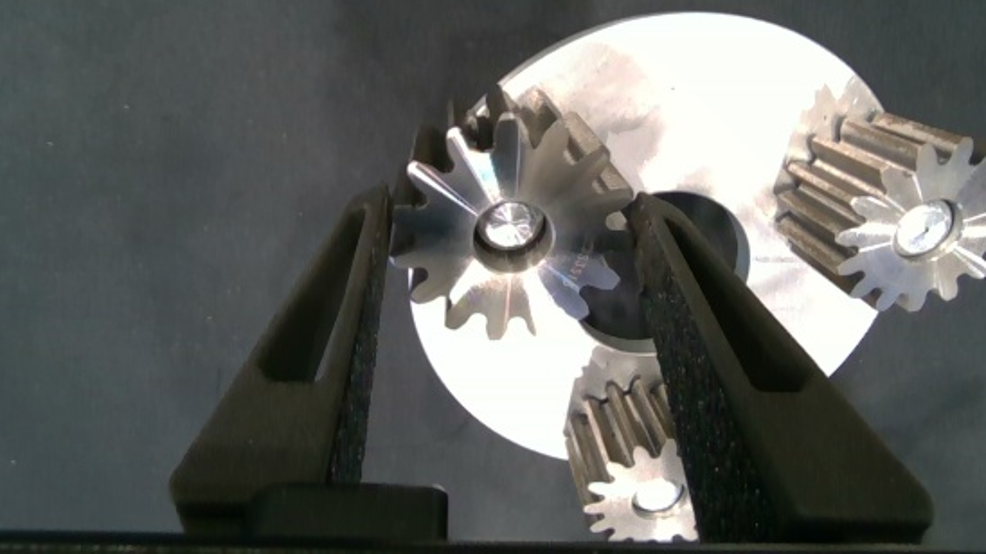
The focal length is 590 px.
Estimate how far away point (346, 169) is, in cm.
15.0
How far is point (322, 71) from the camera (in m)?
0.140
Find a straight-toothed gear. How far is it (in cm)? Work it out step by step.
Location: (506, 232)
Edges: (426, 301), (603, 148)
Apparent size = √((603 - 426)² + (301 - 148)²) = 234 px
Real size ≈ 4.9 cm
Distance from the camera = focal length · real size / apparent size = 590 · 4.9 / 234 = 12.4 cm
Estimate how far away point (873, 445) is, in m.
0.071
